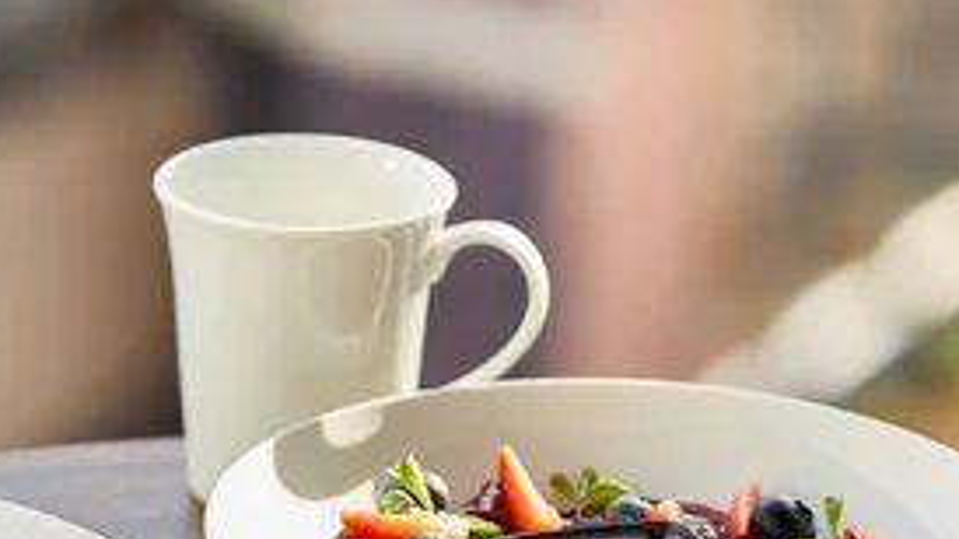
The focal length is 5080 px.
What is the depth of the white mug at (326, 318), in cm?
155.6
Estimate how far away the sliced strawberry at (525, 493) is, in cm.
147.6
